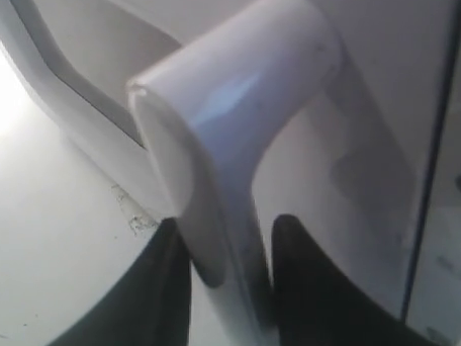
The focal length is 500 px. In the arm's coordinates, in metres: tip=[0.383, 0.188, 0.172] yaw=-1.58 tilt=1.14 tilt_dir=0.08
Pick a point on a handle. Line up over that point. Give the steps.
Handle: at (229, 106)
Going straight down, the gripper lands at: (224, 268)
Offset right in the image ~ 0.009 m
Offset up in the image ~ 0.001 m
Image right, in the arm's axes = (cos(yaw), sin(yaw)) = (cos(-1.58), sin(-1.58)) = (-0.009, -1.000)
Image up, in the arm's axes = (-sin(yaw), cos(yaw)) = (1.000, -0.009)
Move = offset right * image right + offset up * image up = 0.009 * (-0.009, -1.000) + 0.001 * (1.000, -0.009) = (0.001, -0.009) m
Target = tip + move = (0.383, 0.188) + (0.001, -0.009) = (0.384, 0.179) m
Length of the move = sqrt(0.001**2 + (-0.009)**2) = 0.009 m
Lined up already (within 0.02 m)? 0.009 < 0.02, so yes
